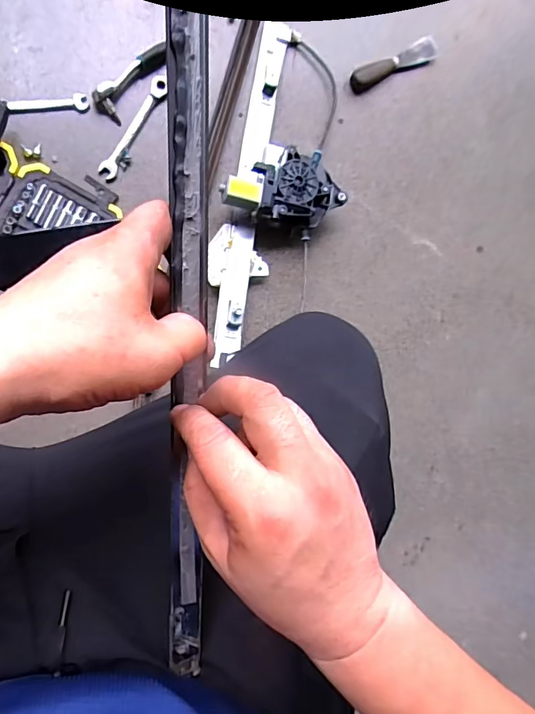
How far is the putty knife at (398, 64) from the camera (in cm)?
72.7
